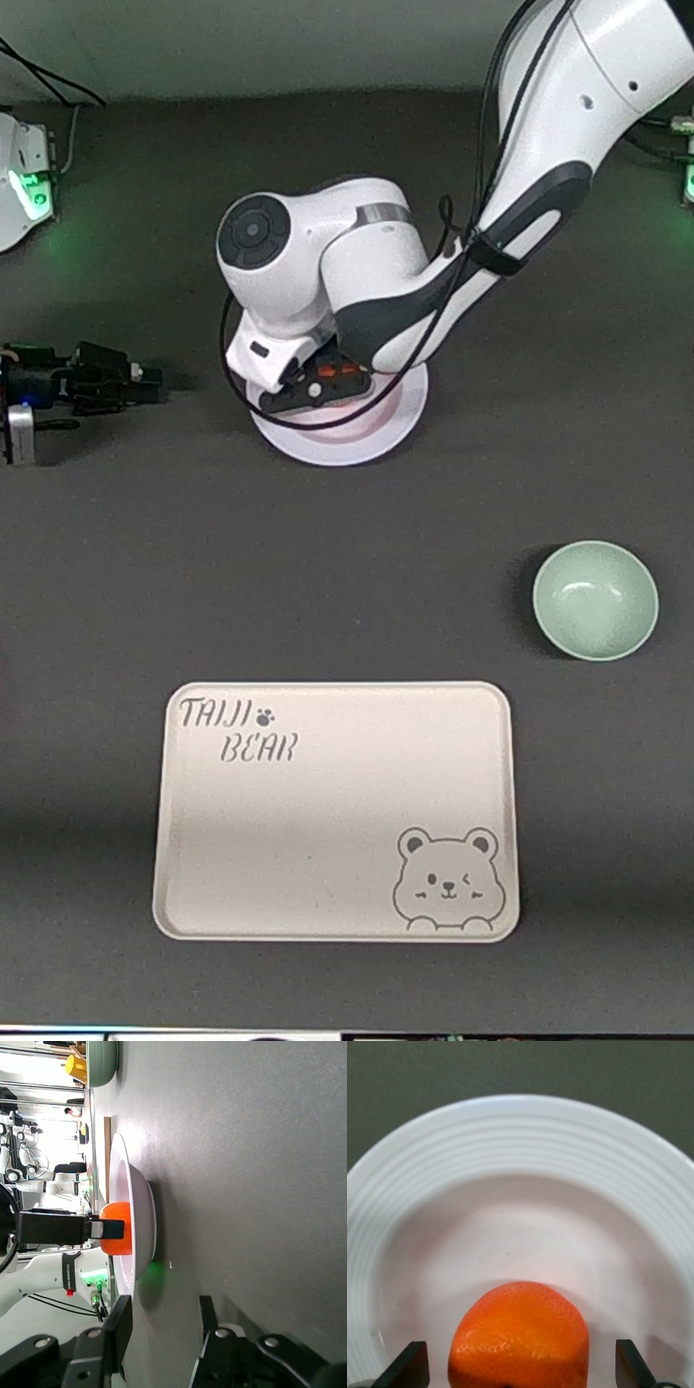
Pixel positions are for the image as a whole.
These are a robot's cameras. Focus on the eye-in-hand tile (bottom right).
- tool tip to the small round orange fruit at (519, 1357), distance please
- Roughly 38 mm.
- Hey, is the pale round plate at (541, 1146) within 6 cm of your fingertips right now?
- Nope.
